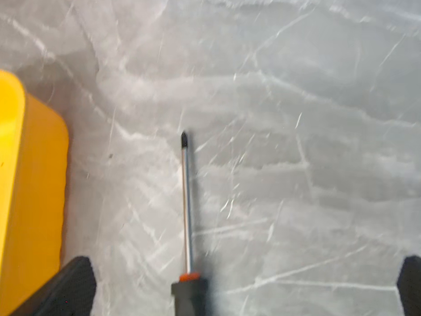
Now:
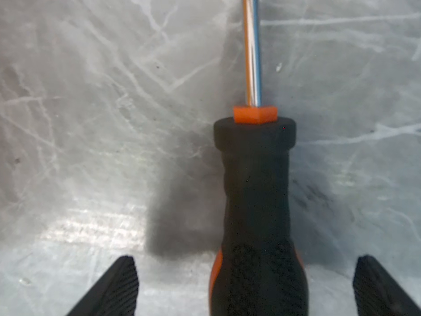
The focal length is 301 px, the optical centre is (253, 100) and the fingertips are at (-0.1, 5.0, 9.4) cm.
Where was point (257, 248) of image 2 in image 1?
out of view
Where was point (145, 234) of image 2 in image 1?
out of view
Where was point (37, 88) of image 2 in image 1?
[106, 277]
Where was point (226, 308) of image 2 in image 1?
out of view
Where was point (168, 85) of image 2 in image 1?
[159, 269]
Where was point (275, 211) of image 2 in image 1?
out of view
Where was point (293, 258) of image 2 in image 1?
out of view
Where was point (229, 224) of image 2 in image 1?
out of view
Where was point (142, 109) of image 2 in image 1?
[148, 283]
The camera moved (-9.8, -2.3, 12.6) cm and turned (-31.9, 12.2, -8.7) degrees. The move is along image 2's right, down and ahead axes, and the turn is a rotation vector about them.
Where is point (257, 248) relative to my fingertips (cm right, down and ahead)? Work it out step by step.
Match in image 1: out of view, so can't triangulate
Depth: about 8.5 cm
Right of the camera: about 0.1 cm
Down from the camera: about 3.9 cm
Offset = (right, down, depth) - fingertips = (0.1, 3.9, 8.5) - (-0.1, 5.0, 9.4) = (0.2, -1.1, -0.9) cm
Between the fingers? maybe
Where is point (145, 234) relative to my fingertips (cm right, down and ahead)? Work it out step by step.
Match in image 1: out of view, so can't triangulate
Depth: about 10.7 cm
Right of the camera: about -3.8 cm
Down from the camera: about 4.4 cm
Offset = (right, down, depth) - fingertips = (-3.8, 4.4, 10.7) - (-0.1, 5.0, 9.4) = (-3.7, -0.6, 1.3) cm
Between the fingers? maybe
